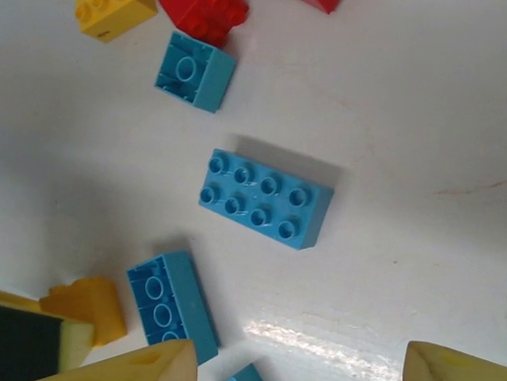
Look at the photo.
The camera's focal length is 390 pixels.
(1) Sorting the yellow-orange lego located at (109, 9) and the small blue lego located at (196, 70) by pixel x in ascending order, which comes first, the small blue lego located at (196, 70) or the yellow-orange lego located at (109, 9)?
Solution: the yellow-orange lego
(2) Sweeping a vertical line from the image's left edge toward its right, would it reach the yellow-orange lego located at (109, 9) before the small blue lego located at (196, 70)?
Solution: yes
